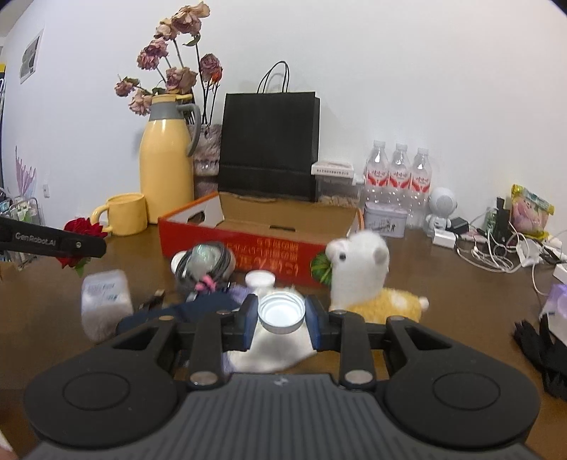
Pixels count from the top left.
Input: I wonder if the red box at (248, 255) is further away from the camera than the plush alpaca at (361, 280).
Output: Yes
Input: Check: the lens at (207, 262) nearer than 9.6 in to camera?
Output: No
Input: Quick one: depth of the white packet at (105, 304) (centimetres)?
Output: Approximately 23.2 cm.
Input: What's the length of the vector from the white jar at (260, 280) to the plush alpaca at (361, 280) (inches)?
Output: Approximately 6.3 in.
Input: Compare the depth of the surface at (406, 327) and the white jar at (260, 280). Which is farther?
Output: The white jar at (260, 280) is further away.
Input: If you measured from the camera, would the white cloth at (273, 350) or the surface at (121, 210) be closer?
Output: The closer one is the white cloth at (273, 350).
